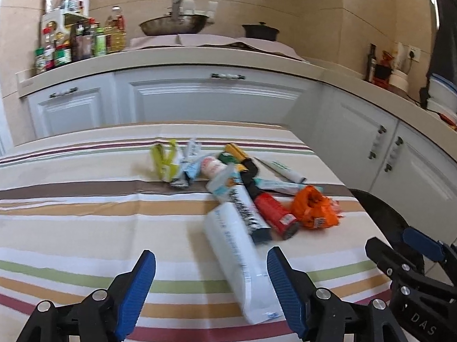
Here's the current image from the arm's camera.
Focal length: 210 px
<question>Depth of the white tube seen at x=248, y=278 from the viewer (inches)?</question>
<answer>Around 5.2 inches</answer>
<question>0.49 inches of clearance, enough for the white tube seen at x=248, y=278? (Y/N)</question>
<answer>N</answer>
